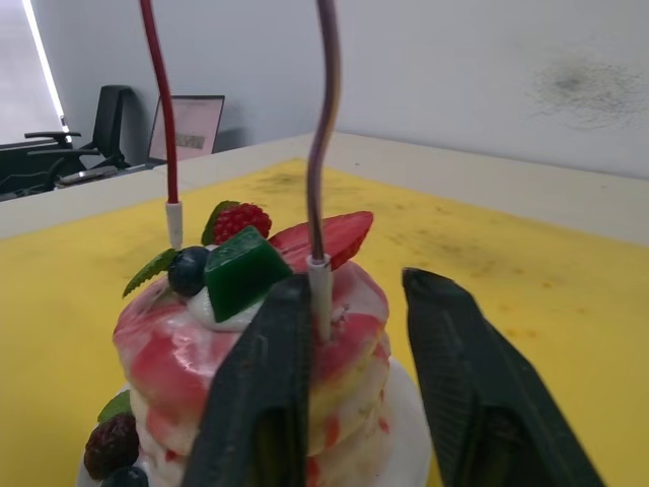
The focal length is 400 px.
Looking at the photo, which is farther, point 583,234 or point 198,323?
point 583,234

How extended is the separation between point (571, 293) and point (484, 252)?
0.07 m

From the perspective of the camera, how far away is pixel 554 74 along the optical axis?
0.54 m

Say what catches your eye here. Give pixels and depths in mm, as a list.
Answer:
- cake [173, 367]: 97 mm

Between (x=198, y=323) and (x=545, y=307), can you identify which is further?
(x=545, y=307)

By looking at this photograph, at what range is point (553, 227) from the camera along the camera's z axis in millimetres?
331

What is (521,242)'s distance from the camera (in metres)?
0.31

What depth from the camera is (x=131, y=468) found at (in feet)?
0.41

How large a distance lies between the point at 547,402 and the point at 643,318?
0.21 meters

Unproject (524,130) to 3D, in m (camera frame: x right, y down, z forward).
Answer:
(0.299, -0.165, 0.587)

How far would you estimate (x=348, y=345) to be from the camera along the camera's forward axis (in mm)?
100

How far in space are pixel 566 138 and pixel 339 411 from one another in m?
0.59

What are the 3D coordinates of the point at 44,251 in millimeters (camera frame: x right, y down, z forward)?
(-229, 9, 318)

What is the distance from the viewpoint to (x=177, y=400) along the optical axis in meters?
0.10

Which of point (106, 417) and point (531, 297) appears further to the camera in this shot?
point (531, 297)

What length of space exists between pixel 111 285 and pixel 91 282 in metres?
0.02

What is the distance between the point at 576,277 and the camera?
0.849 ft

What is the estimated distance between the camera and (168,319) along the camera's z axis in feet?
0.35
